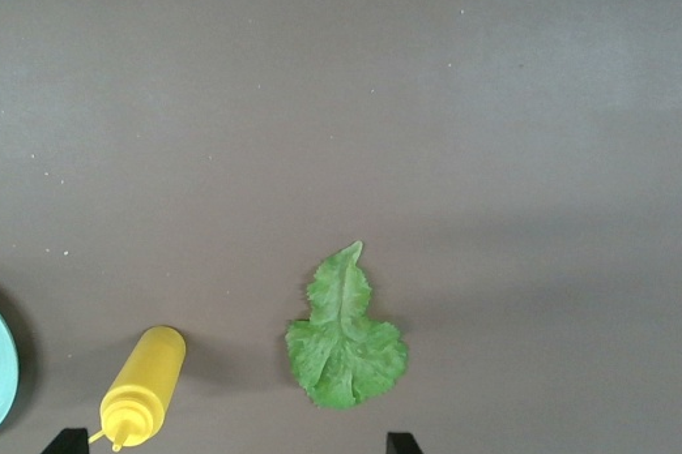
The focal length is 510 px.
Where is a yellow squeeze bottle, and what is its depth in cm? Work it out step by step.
Position in the image: (135, 403)
Edges: (115, 380), (170, 398)
Size in pixels = sqrt((170 - 115)^2 + (398 - 380)^2) = 58 px
Real size: about 4.4 cm
Distance from the camera = focal length * real size / size in pixels = 510 * 4.4 / 58 = 38.7 cm
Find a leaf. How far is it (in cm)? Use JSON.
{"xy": [346, 355], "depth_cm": 49.9}
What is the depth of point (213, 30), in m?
0.45
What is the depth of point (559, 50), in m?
0.45
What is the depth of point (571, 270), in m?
0.49
